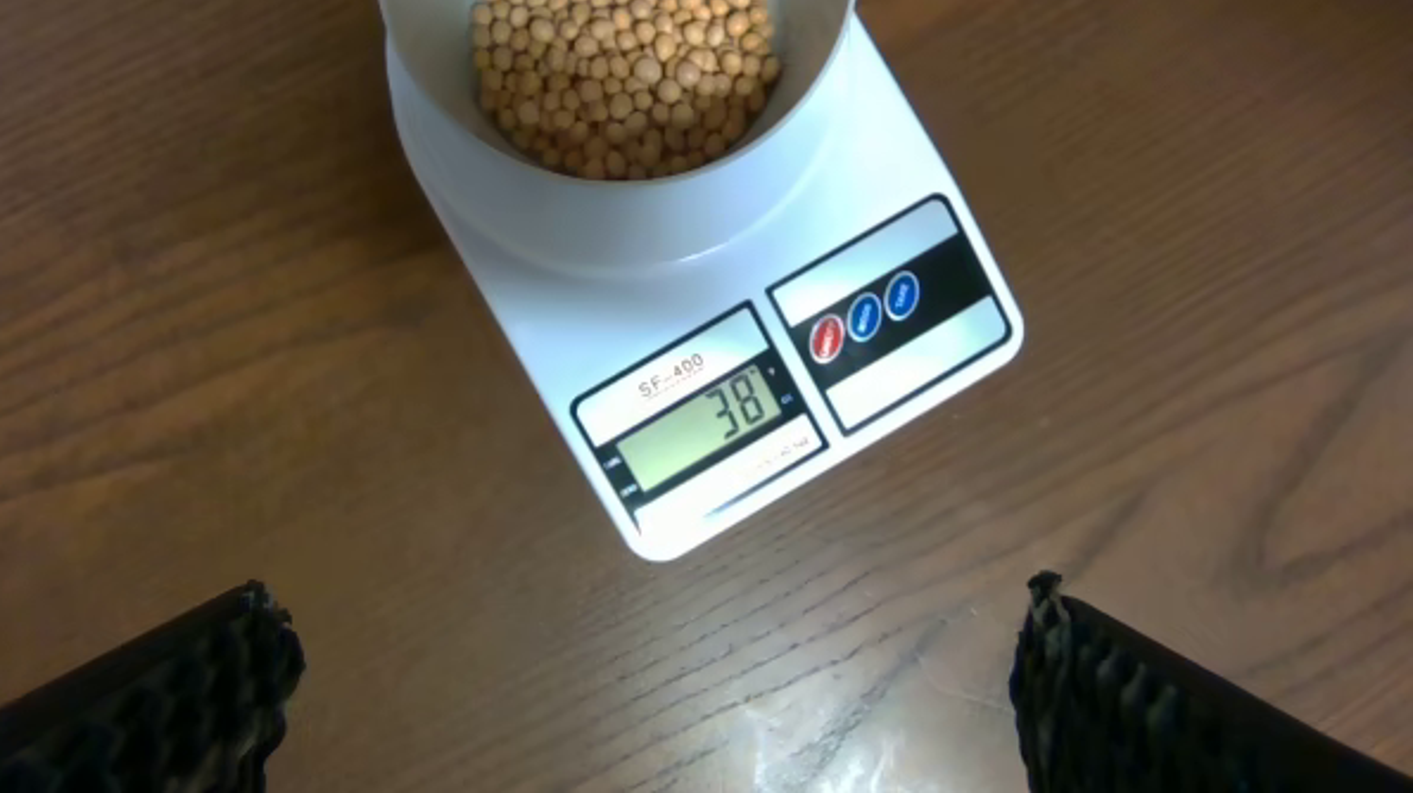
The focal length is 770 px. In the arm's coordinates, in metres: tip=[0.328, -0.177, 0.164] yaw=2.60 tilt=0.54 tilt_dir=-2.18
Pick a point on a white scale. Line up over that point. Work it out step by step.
White scale: at (903, 378)
Spot straight below the gripper: (633, 511)
Gap right in the picture ~ 0.089 m
Gap up in the picture ~ 0.044 m
Picture right, in the arm's axes = (cos(yaw), sin(yaw)) = (cos(2.60), sin(2.60)) = (-0.857, 0.516)
Picture up, in the arm's axes = (-sin(yaw), cos(yaw)) = (-0.516, -0.857)
Move = gap right * picture right + gap up * picture up = 0.089 * (-0.857, 0.516) + 0.044 * (-0.516, -0.857) = (-0.099, 0.008) m
New position = tip + move = (0.328, -0.177) + (-0.099, 0.008) = (0.229, -0.169) m
Distance to move = sqrt((-0.099)**2 + 0.008**2) = 0.099 m
Already lined up (within 0.02 m)? 0.099 >= 0.02, so no
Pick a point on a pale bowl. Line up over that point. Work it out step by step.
Pale bowl: at (604, 221)
Spot straight below the gripper: (633, 511)
Gap right in the picture ~ -0.010 m
Gap up in the picture ~ 0.084 m
Picture right, in the arm's axes = (cos(yaw), sin(yaw)) = (cos(2.60), sin(2.60)) = (-0.857, 0.516)
Picture up, in the arm's axes = (-sin(yaw), cos(yaw)) = (-0.516, -0.857)
Move = gap right * picture right + gap up * picture up = -0.010 * (-0.857, 0.516) + 0.084 * (-0.516, -0.857) = (-0.035, -0.077) m
New position = tip + move = (0.328, -0.177) + (-0.035, -0.077) = (0.293, -0.254) m
Distance to move = sqrt((-0.035)**2 + (-0.077)**2) = 0.085 m
Already lined up (within 0.02 m)? 0.085 >= 0.02, so no
